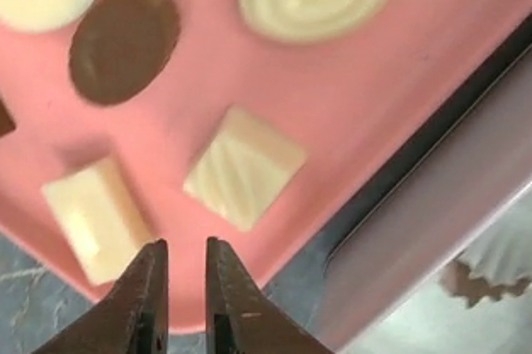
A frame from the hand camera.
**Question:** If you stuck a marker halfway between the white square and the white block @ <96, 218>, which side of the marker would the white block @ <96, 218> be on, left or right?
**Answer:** left

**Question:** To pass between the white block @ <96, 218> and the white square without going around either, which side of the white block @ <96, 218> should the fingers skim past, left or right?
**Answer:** right

